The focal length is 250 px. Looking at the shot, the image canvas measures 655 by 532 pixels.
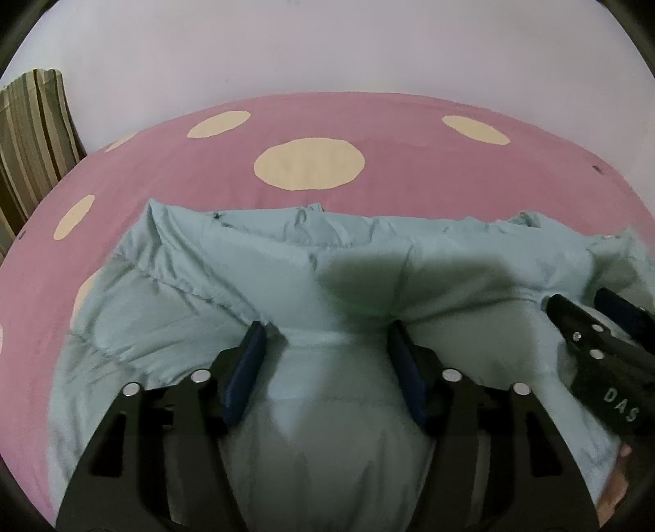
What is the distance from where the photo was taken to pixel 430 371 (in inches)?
2.90

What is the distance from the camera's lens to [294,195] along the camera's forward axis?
0.634 feet

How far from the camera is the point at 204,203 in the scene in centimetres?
19.7

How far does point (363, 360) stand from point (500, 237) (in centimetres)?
10.2

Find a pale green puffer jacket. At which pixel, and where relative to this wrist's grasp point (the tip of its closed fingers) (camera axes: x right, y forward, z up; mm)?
(197, 310), offset (-68, -11, 10)

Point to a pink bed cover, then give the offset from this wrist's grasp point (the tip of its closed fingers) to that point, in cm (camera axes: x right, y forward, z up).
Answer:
(409, 175), offset (7.3, 7.4, 11.4)

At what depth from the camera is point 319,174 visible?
0.688 ft

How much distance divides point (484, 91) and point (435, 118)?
0.232 metres

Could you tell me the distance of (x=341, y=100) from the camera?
1.145ft

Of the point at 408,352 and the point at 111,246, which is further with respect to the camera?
the point at 111,246

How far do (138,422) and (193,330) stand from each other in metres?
0.069

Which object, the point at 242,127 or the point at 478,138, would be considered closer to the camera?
the point at 478,138

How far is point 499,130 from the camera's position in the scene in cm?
29.3

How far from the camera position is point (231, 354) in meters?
0.084

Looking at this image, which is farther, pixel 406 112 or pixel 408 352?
pixel 406 112

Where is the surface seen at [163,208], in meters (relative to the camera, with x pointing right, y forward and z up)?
(-0.108, 0.139, 0.037)

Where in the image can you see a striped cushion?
(32, 135)

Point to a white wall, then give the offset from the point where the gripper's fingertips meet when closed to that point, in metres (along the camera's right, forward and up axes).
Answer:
(327,48), offset (0.002, 0.210, 0.437)

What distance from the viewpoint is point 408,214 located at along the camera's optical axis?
174mm

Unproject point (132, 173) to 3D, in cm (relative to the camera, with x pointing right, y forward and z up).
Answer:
(-28.5, 26.9, 13.4)

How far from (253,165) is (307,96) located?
249mm
